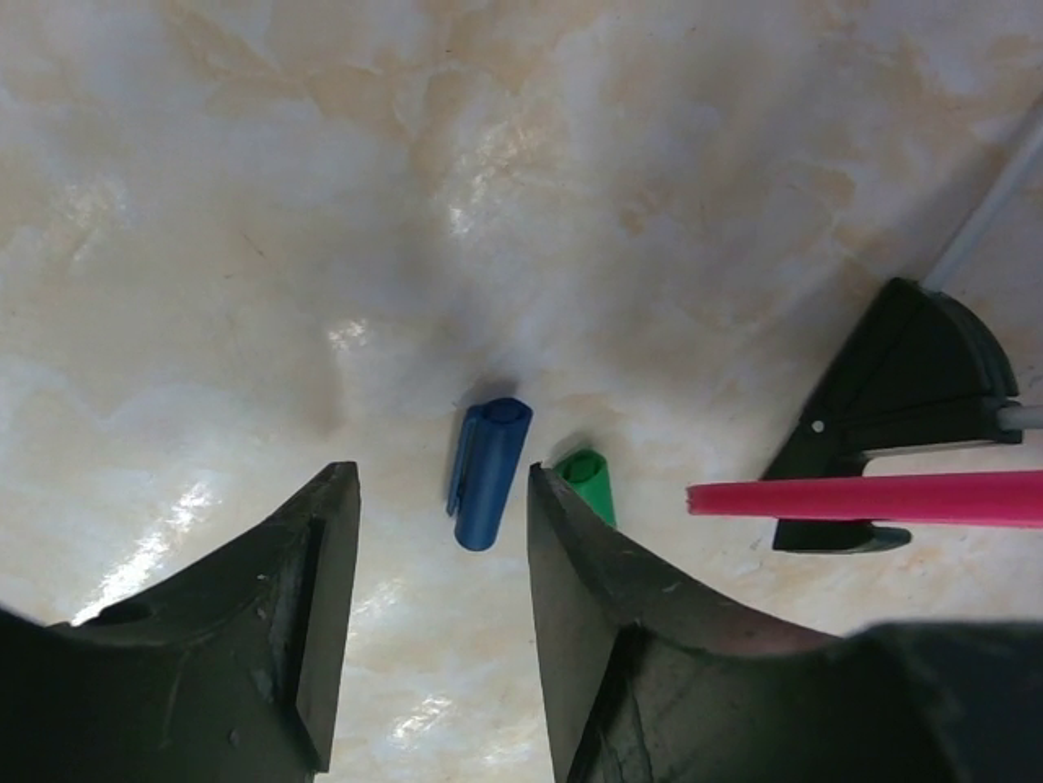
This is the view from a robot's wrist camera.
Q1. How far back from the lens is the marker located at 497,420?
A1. 6 inches

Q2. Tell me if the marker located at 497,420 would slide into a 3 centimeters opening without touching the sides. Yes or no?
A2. Yes

